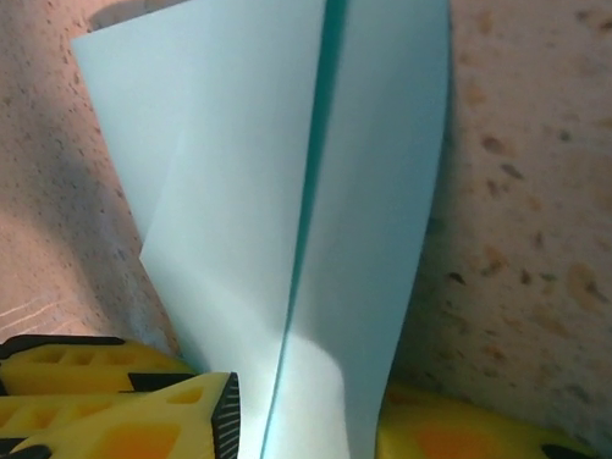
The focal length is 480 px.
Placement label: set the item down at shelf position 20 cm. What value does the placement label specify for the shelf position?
The placement label specifies a shelf position of 20 cm.
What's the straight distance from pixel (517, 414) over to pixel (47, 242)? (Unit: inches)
around 8.8 inches
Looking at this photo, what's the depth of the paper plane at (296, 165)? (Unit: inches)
around 3.2 inches
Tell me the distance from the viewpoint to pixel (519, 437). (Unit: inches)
around 2.6 inches
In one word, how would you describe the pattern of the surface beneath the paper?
Speckled
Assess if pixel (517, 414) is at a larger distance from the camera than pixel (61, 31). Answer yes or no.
no
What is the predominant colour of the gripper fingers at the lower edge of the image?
The gripper fingers are predominantly yellow.
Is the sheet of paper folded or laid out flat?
The paper is folded.
